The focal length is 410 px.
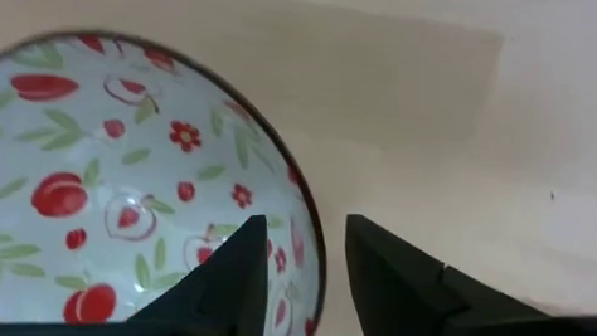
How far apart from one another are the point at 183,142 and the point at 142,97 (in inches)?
0.80

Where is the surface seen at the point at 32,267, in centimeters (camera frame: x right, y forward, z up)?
(-10.4, 15.4, -3.9)

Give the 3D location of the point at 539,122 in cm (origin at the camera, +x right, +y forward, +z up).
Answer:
(7.5, 13.1, 1.4)

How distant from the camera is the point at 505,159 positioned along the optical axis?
0.14 metres

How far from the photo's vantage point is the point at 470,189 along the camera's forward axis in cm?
14.1

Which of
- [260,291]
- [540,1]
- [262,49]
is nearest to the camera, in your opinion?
[260,291]

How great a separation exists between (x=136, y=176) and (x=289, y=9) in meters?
0.08

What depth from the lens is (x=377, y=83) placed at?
0.450ft

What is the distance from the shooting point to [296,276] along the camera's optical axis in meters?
0.14

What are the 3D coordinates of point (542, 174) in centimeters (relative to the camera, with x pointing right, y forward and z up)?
(7.8, 13.5, -0.2)

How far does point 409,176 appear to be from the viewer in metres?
0.14

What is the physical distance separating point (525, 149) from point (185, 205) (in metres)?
0.12

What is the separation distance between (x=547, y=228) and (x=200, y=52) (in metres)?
0.13

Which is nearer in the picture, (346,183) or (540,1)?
(540,1)

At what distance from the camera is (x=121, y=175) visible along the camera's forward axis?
0.15 m

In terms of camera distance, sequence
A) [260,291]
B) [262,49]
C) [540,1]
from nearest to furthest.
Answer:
[260,291] → [540,1] → [262,49]

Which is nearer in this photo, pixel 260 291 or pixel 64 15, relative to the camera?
pixel 260 291

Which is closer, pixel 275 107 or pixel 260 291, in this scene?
pixel 260 291

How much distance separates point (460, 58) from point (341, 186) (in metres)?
0.06

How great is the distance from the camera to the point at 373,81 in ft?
0.45

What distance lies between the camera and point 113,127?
0.467ft

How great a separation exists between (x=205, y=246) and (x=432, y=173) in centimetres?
8.8

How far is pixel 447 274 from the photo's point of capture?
0.07 m
